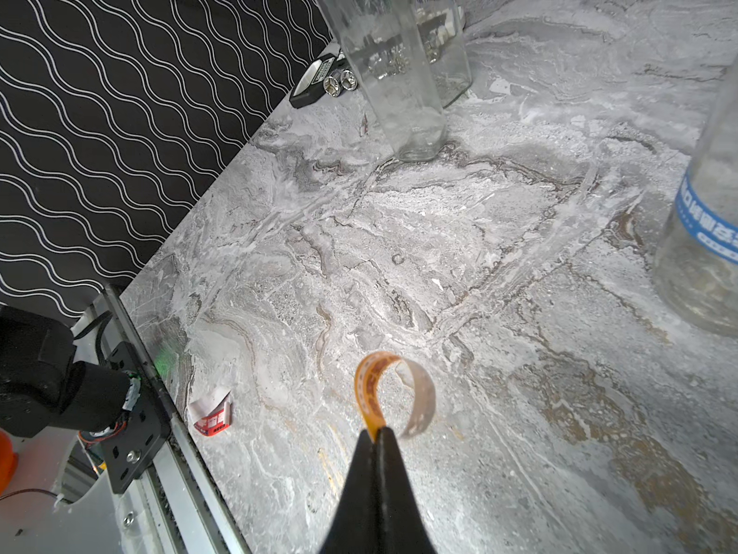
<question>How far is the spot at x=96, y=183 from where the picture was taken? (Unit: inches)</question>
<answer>21.2 in</answer>
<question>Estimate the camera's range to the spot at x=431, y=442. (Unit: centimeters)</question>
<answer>21.6 cm</answer>
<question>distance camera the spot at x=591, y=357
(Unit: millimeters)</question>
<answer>195 mm</answer>
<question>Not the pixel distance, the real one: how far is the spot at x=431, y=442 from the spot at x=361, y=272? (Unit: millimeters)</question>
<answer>162 mm</answer>
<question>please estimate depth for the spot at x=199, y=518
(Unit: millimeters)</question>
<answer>271 mm</answer>
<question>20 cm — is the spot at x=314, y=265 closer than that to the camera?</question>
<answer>no</answer>
